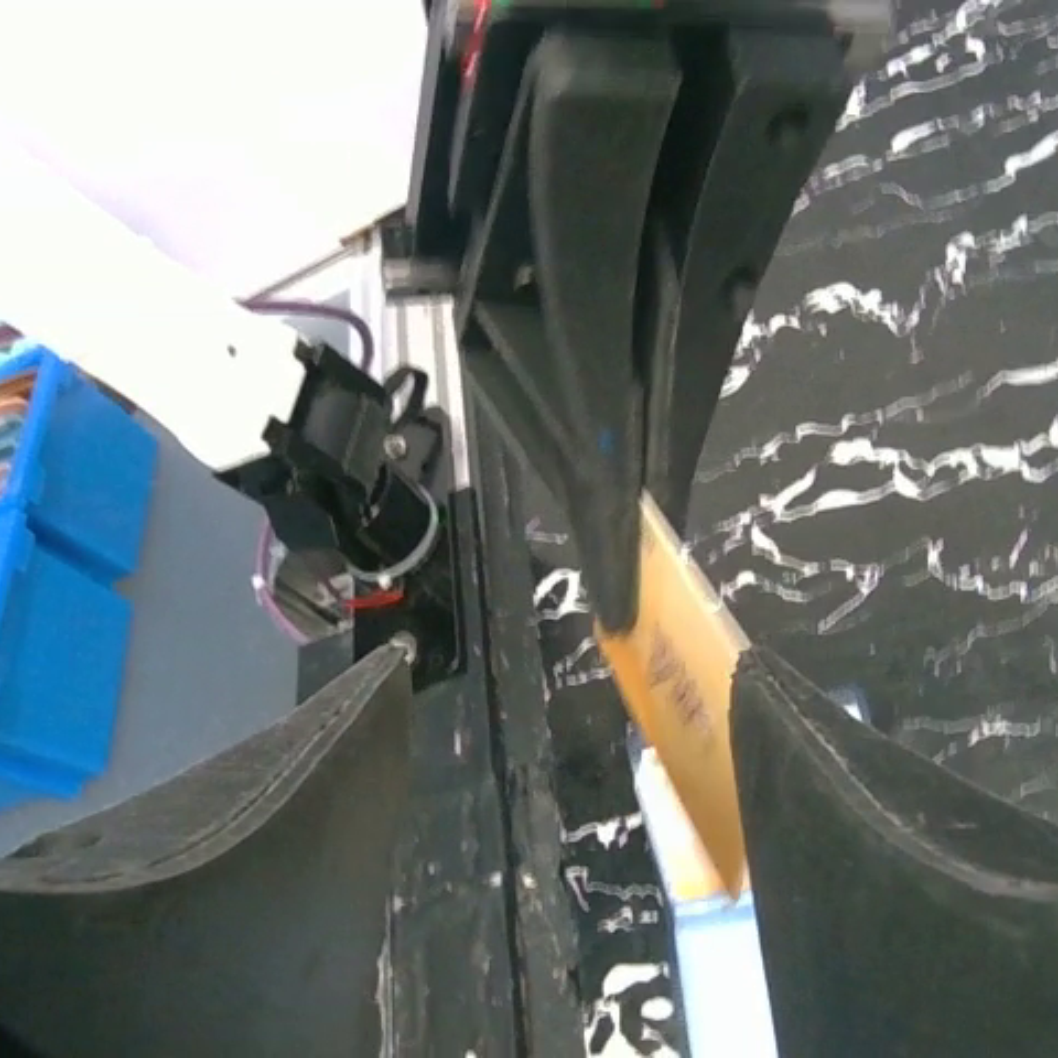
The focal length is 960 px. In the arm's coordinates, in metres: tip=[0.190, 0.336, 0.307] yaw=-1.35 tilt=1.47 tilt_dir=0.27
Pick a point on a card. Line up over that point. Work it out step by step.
Card: pixel (682, 684)
Where the gripper would land: (668, 779)
Error right in the image ≈ 0.008 m
Error up in the image ≈ 0.015 m
Image right, in the arm's axes = (cos(yaw), sin(yaw)) = (cos(-1.35), sin(-1.35)) = (0.219, -0.976)
Image up, in the arm's axes = (-sin(yaw), cos(yaw)) = (0.976, 0.219)
Move = error right * image right + error up * image up = 0.008 * (0.219, -0.976) + 0.015 * (0.976, 0.219) = (0.016, -0.005) m
Target = tip + move = (0.190, 0.336) + (0.016, -0.005) = (0.206, 0.331) m
Distance to move = sqrt(0.016^2 + (-0.005)^2) = 0.017 m
Lined up before the move (within 0.02 m)? 0.017 < 0.02, so yes
